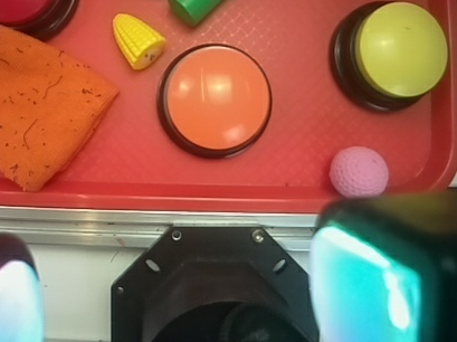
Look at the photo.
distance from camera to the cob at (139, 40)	25.9 centimeters.
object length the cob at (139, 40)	4.3 centimeters.
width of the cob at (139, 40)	2.8 centimeters.
